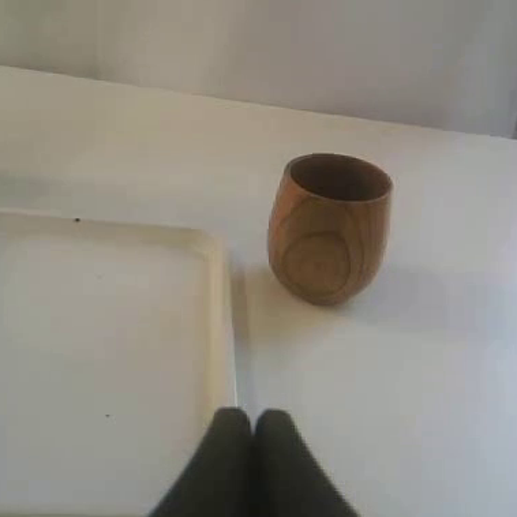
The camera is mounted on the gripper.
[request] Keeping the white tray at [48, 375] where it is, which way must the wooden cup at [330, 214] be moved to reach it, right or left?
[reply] left
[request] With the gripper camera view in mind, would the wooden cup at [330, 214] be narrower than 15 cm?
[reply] Yes
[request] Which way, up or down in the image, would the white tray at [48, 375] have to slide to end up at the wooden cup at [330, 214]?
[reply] up
